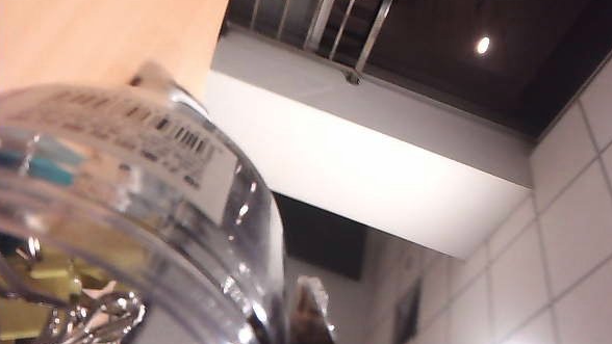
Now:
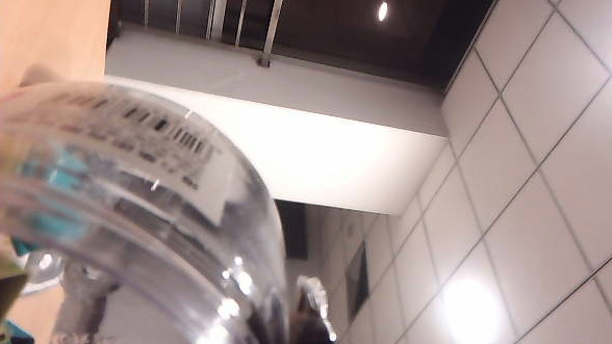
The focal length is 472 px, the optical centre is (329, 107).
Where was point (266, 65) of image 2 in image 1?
[355, 83]
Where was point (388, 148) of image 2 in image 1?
[464, 187]
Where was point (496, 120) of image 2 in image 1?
[590, 181]
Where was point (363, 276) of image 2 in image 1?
[413, 314]
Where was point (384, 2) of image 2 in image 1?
[486, 36]
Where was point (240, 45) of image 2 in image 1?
[334, 59]
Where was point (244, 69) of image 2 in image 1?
[333, 82]
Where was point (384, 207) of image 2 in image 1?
[448, 247]
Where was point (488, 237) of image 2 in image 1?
[558, 305]
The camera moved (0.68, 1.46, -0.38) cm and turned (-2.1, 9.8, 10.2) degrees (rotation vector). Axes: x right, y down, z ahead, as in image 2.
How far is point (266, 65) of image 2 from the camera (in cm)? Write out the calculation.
Same point in image 1: (355, 83)
Lens distortion: small
With the camera's turn undone = (355, 83) rotated by (2.1, -9.8, -10.2) degrees = (268, 68)
Shift in y = 68 - 65 = 3 px, too small to triangulate
Depth by eye ≈ 340.7 cm
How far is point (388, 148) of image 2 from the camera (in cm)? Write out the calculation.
Same point in image 1: (464, 187)
Lens distortion: small
With the camera's turn undone = (464, 187) rotated by (2.1, -9.8, -10.2) degrees = (390, 150)
Shift in x = 390 - 388 = 2 px, too small to triangulate
Depth by eye ≈ 335.8 cm
